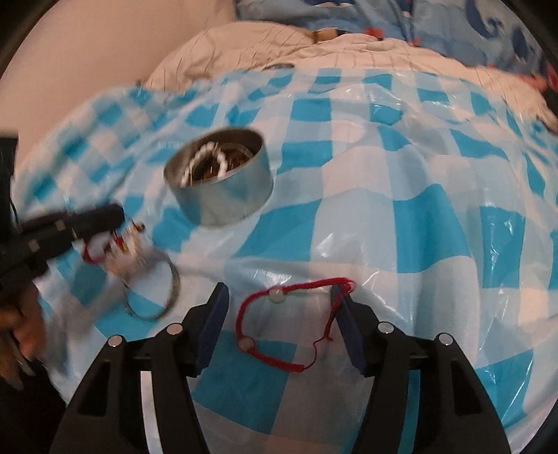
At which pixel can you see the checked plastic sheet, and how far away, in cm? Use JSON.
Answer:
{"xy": [401, 217], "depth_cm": 12.7}

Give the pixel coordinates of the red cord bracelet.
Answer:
(279,327)

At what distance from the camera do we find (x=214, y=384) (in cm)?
10.4

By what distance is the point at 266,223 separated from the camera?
163mm

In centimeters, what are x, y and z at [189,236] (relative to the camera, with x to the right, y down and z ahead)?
(-7.9, 0.2, 17.6)

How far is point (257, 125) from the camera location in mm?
264

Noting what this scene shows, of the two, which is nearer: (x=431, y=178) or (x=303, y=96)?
(x=431, y=178)

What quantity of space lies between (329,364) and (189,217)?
0.162m

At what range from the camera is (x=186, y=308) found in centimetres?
14.3

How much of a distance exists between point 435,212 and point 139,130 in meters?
0.555

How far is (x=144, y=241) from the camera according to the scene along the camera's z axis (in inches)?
7.60

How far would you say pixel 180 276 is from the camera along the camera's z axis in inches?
6.33

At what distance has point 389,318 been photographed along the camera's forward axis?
101mm

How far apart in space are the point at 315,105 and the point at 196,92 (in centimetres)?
38.5

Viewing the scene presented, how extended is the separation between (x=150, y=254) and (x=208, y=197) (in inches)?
3.56

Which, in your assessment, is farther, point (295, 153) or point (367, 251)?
point (295, 153)

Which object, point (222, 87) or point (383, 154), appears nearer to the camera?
point (383, 154)

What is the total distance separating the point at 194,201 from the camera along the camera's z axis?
161mm

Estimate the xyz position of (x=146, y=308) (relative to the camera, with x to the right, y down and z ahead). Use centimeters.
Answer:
(-11.3, 6.3, 14.9)
